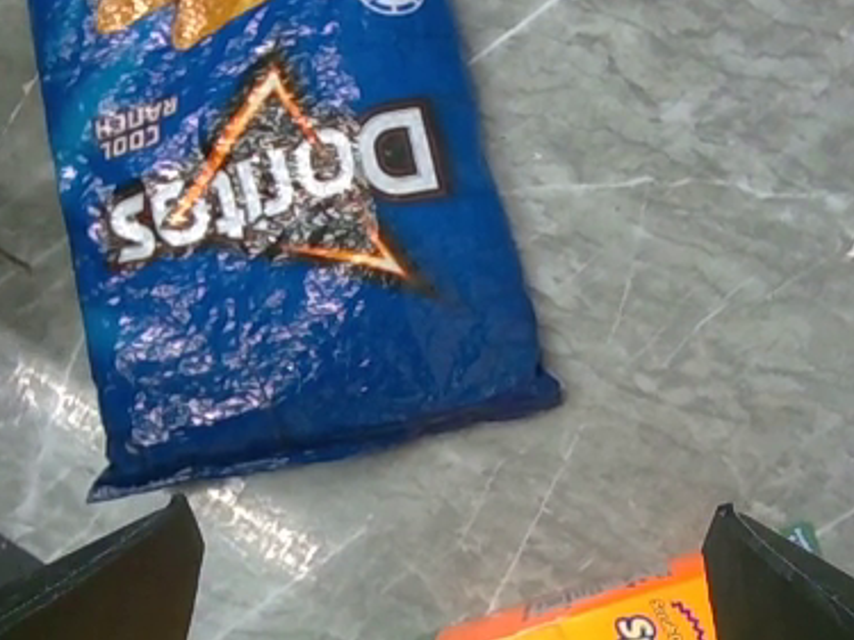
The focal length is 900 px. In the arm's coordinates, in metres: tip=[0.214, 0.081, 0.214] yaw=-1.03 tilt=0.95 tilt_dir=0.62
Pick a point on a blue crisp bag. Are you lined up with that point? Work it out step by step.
Blue crisp bag: at (304, 290)
Spot straight below the gripper: (535, 502)
Error right in the image: about -0.083 m
Error up in the image: about 0.079 m
Image right, in the arm's axes = (cos(yaw), sin(yaw)) = (cos(-1.03), sin(-1.03)) = (0.515, -0.857)
Image up, in the arm's axes = (-sin(yaw), cos(yaw)) = (0.857, 0.515)
Move = error right * image right + error up * image up = -0.083 * (0.515, -0.857) + 0.079 * (0.857, 0.515) = (0.025, 0.112) m
New position = tip + move = (0.214, 0.081) + (0.025, 0.112) = (0.239, 0.193) m
Distance to move = sqrt(0.025^2 + 0.112^2) = 0.115 m
Lined up (within 0.02 m)? 0.115 >= 0.02, so no
